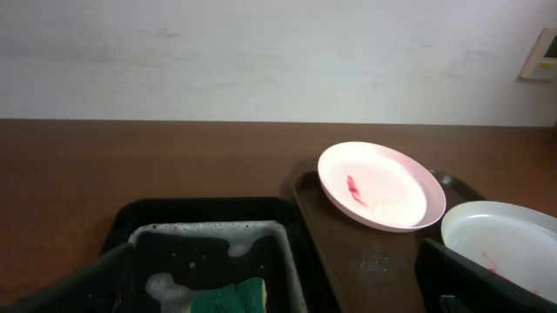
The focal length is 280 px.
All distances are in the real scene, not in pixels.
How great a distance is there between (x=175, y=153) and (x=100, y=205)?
15.3 centimetres

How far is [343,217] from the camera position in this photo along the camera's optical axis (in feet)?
1.25

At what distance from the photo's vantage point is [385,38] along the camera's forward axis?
0.62 metres

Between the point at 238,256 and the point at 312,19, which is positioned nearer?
the point at 238,256

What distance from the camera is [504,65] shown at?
0.72 m

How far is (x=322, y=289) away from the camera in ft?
0.85

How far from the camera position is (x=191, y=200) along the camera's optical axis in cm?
32.9

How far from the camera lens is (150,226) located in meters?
0.32

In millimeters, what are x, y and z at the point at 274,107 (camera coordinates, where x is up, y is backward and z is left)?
(113, -638, 12)

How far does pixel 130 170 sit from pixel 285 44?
1.233ft

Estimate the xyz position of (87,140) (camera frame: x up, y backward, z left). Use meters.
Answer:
(0.029, -0.486, 0.333)

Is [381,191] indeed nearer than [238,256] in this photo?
No

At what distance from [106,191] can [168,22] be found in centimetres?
32.2

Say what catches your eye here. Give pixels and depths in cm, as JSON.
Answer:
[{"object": "sponge", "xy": [232, 295], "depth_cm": 24.0}]

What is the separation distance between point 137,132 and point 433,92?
696 millimetres

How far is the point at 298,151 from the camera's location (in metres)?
0.54

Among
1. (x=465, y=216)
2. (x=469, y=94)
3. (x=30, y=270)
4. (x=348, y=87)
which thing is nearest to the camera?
(x=30, y=270)

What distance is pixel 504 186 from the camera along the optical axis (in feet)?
1.68
